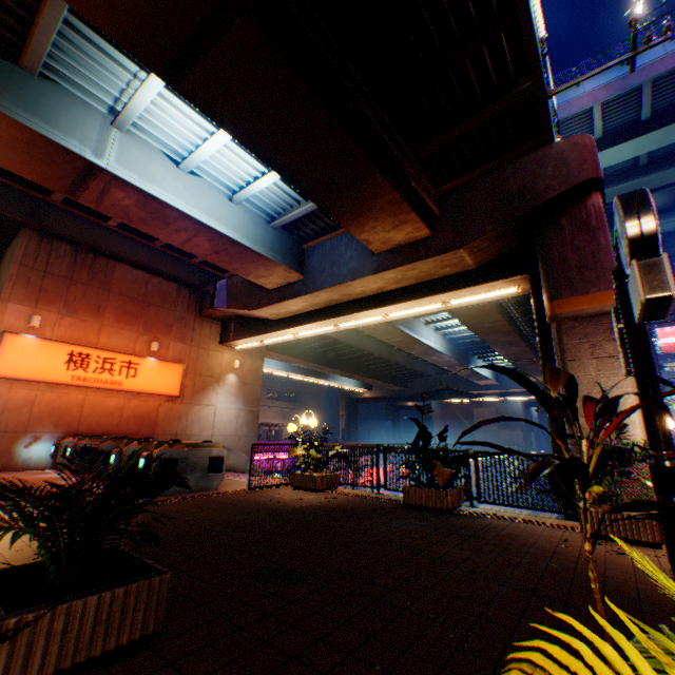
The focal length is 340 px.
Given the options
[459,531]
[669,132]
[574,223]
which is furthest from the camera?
[669,132]

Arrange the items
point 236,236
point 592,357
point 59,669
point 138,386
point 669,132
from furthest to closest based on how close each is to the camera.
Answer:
point 669,132 → point 138,386 → point 236,236 → point 592,357 → point 59,669

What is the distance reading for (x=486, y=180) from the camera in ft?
32.2

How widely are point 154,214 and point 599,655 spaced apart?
12.1 metres

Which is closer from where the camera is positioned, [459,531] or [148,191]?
[459,531]

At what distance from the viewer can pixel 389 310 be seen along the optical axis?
42.9 feet

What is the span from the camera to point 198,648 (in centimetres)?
246

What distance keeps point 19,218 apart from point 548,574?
18750 mm

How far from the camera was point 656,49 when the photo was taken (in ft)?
72.4

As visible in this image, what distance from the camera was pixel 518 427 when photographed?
4469 centimetres

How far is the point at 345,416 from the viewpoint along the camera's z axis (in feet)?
165

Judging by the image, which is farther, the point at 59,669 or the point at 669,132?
the point at 669,132

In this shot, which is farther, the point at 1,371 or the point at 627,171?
the point at 627,171

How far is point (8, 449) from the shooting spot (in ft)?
38.4

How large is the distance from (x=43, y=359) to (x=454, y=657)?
15.7 m

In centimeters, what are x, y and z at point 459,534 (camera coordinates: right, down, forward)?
(201, 324, 557)

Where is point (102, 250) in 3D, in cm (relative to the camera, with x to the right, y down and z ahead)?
(-1050, -389, 1510)

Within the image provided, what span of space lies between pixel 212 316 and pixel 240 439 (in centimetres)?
707

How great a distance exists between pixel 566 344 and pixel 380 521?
612cm

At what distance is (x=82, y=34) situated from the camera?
6.90 metres

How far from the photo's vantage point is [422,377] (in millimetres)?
44812

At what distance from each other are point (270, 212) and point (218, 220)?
2.10 m

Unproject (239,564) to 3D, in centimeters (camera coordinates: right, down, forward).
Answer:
(-116, 270, 402)
